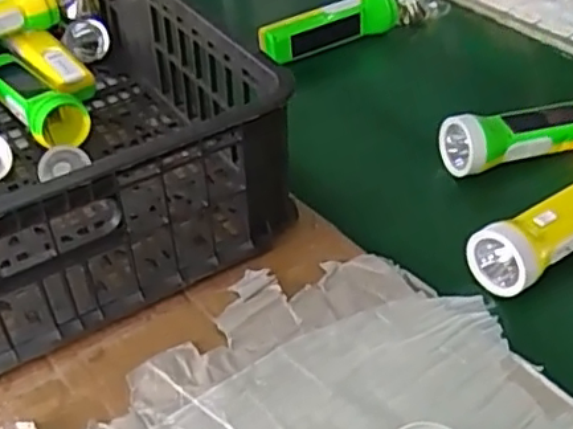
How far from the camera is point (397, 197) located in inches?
26.20

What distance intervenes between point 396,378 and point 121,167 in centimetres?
22.1

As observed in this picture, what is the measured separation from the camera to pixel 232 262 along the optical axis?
564 millimetres

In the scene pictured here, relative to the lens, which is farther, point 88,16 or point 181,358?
point 88,16

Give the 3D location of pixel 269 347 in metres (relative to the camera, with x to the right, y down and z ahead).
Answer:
(-0.012, 0.091, 0.511)

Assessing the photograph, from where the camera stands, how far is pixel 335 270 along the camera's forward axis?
0.561 meters

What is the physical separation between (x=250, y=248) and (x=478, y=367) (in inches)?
7.45

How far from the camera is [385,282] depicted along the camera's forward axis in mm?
550

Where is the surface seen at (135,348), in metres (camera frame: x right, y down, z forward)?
(-0.105, 0.093, 0.516)

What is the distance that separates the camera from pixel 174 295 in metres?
0.544

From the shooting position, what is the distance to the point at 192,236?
594 millimetres

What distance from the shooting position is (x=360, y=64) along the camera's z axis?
0.828 meters

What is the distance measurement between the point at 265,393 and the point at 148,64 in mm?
377

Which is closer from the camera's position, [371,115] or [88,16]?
[88,16]

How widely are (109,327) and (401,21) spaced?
0.470 m

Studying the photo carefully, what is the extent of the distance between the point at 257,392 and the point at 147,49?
373 millimetres

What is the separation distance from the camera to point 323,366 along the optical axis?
1.635 ft

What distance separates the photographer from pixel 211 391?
1.591ft

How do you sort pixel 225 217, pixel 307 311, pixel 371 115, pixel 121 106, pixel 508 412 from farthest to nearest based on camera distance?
pixel 371 115 → pixel 121 106 → pixel 225 217 → pixel 307 311 → pixel 508 412

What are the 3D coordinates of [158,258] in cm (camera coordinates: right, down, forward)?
(-9.8, 3.4, 56.8)

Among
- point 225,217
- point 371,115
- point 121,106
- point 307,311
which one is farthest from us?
point 371,115

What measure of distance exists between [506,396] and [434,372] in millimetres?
46

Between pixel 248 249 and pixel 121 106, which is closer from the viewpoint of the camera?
pixel 248 249
